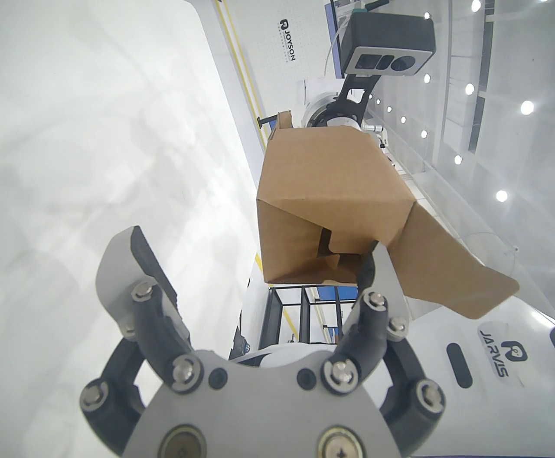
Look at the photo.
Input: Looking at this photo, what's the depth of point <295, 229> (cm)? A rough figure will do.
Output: 12
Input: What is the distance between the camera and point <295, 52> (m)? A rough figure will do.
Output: 2.27
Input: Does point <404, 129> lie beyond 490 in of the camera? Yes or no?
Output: No.
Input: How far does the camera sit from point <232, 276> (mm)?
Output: 477
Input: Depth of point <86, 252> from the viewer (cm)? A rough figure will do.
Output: 19
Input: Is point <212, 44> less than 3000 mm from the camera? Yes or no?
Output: Yes.
